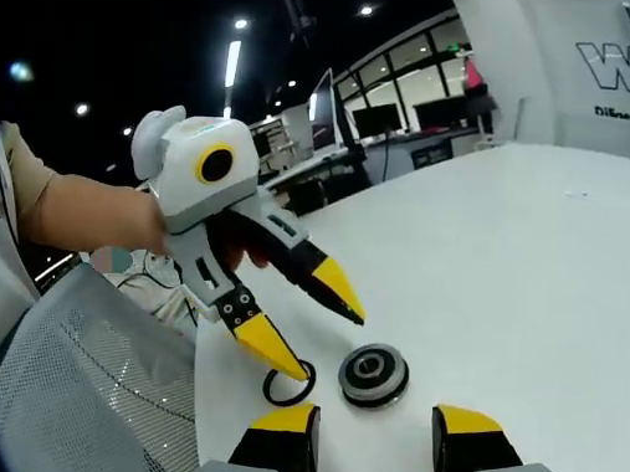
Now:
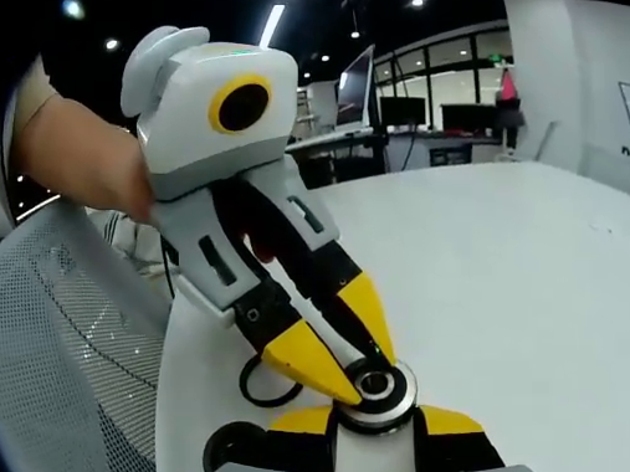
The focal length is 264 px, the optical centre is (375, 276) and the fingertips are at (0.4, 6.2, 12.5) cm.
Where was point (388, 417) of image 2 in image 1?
[382, 389]
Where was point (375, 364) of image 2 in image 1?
[369, 350]
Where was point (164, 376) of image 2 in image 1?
[199, 397]
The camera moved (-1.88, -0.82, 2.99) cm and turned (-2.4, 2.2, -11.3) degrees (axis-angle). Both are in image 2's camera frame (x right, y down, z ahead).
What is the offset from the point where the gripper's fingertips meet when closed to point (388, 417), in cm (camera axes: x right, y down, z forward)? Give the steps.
Same point in image 1: (382, 389)
Lens distortion: too large to triangulate
Depth by eye ≈ 10.8 cm
Right of the camera ≈ 0.6 cm
Down from the camera ≈ 6.4 cm
Offset = (right, down, depth) - fingertips = (0.6, 6.4, 10.8) - (0.4, 6.2, 12.5) = (0.2, 0.2, -1.7) cm
Between the fingers? yes
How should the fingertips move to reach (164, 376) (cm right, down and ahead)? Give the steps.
Same point in image 1: (199, 397)
Lens distortion: too large to triangulate
Depth by eye ≈ 14.1 cm
Right of the camera ≈ -16.0 cm
Down from the camera ≈ 7.6 cm
Offset = (right, down, depth) - fingertips = (-16.0, 7.6, 14.1) - (0.4, 6.2, 12.5) = (-16.4, 1.4, 1.6) cm
Between the fingers? no
